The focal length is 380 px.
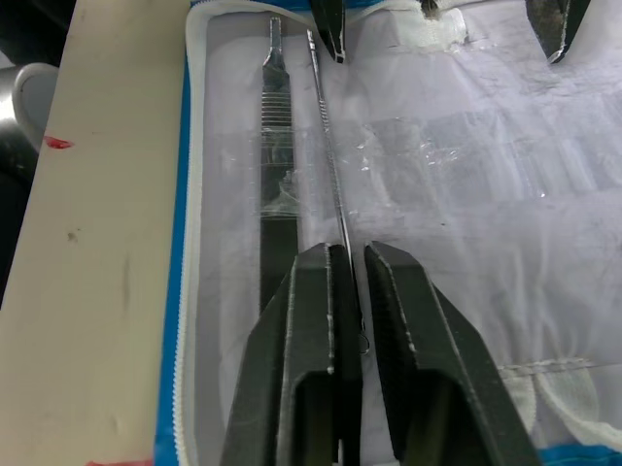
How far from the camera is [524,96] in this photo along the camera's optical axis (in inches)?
4.88

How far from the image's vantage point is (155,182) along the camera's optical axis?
116 millimetres

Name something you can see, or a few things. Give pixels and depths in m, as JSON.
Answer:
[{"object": "thin rod", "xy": [328, 147], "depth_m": 0.118}, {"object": "flat handle", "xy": [275, 147], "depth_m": 0.118}]

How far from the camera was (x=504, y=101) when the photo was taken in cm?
12.3

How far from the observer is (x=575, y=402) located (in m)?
0.088

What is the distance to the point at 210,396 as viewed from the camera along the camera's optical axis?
90 millimetres

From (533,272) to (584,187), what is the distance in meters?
0.032

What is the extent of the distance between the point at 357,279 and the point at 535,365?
0.157 ft

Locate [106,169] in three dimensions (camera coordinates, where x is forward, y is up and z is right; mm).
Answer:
(119, 19, -64)

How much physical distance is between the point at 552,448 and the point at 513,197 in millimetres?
63

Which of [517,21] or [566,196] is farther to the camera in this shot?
[517,21]

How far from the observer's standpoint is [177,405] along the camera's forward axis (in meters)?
0.089

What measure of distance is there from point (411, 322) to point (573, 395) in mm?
56

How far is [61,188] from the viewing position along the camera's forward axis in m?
0.117

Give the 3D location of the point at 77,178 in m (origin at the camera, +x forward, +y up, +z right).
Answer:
(0.118, 0.017, -0.073)

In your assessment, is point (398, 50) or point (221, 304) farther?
point (398, 50)

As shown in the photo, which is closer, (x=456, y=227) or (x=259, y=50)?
(x=456, y=227)

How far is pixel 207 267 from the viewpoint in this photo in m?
0.104
